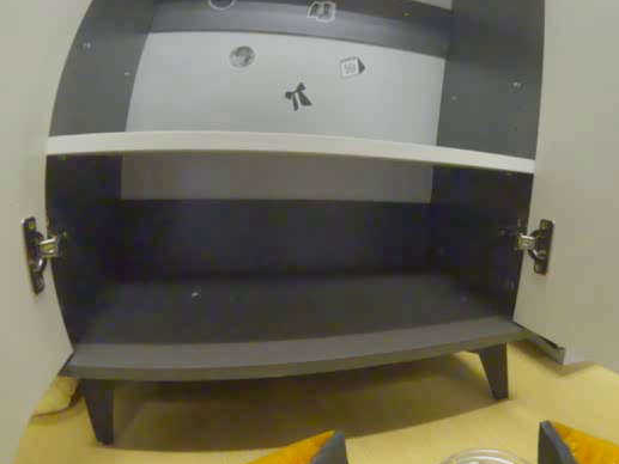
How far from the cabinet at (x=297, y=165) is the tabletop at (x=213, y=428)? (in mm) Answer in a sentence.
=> It's about 427 millimeters.
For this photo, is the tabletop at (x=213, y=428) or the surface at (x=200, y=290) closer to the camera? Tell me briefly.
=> Closer: the tabletop at (x=213, y=428)
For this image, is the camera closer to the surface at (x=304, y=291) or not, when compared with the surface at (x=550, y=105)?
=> No.
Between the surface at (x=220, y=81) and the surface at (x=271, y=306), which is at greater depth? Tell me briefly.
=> the surface at (x=220, y=81)
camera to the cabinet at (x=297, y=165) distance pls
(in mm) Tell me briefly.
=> Roughly 579 millimeters.
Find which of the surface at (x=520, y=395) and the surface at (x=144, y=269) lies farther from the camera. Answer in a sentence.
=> The surface at (x=144, y=269) sits farther back.
